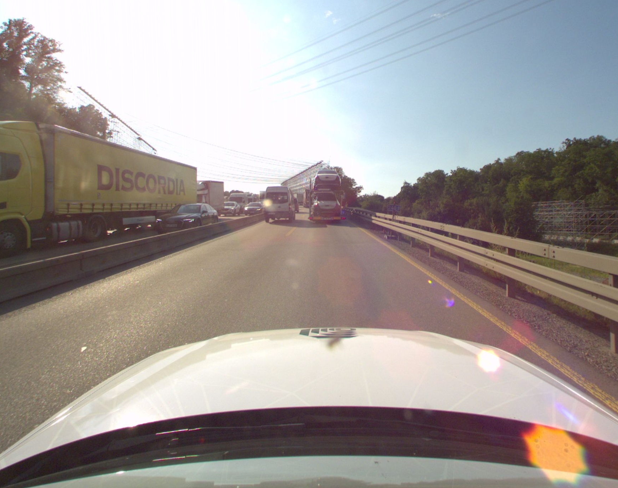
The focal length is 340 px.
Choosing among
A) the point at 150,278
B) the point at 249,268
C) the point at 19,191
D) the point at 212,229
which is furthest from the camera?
the point at 212,229

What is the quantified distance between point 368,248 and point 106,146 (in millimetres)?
11412

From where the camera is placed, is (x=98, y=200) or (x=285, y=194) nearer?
(x=98, y=200)

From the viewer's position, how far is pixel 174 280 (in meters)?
6.95

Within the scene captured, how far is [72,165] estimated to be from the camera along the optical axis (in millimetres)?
12236

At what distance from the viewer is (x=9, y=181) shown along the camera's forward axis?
997 centimetres

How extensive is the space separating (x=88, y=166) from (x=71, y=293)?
8.89 metres

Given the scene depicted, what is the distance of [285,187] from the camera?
24.0 m

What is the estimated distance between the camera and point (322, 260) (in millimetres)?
8775

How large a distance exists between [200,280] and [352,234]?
9.97 meters

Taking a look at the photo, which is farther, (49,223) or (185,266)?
(49,223)

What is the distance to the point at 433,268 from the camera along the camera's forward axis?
7.58 meters

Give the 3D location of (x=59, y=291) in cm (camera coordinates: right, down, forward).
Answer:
(-433, 78, 638)

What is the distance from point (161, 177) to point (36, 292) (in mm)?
14278

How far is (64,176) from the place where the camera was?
12.0 m

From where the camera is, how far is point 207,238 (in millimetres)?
14875

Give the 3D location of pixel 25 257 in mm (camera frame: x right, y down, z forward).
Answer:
(-8017, 324, 10302)

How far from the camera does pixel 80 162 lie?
12624mm

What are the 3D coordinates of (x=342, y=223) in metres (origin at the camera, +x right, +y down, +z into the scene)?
(2.41, -1.44, 23.82)

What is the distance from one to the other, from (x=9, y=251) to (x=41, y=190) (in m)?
2.00

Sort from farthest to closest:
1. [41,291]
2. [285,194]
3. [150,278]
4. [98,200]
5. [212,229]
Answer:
[285,194], [212,229], [98,200], [150,278], [41,291]

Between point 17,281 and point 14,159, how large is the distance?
6.34 meters

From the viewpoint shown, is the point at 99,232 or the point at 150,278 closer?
the point at 150,278
